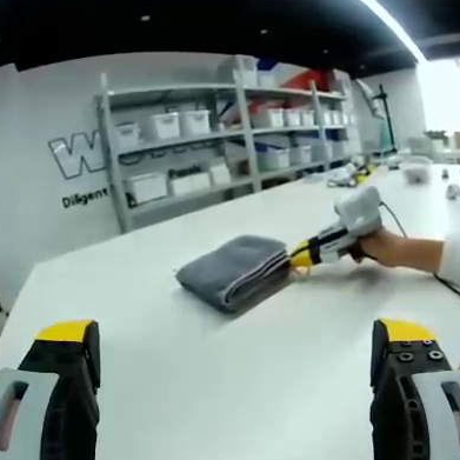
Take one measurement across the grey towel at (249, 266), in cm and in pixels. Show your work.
Actual size ≈ 18.1 cm
Opposite edges: (196, 295), (285, 248)
Size in pixels = sqrt((285 - 196)^2 + (295 - 248)^2) = 101 px
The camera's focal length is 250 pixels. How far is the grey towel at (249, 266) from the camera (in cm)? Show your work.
Distance = focal length * actual size / size in pixels = 250 * 18.1 / 101 = 44.8 cm
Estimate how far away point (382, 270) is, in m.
0.400
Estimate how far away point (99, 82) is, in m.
2.281
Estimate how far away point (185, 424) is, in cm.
18.8
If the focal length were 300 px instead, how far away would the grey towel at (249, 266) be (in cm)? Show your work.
Distance = focal length * actual size / size in pixels = 300 * 18.1 / 101 = 53.8 cm
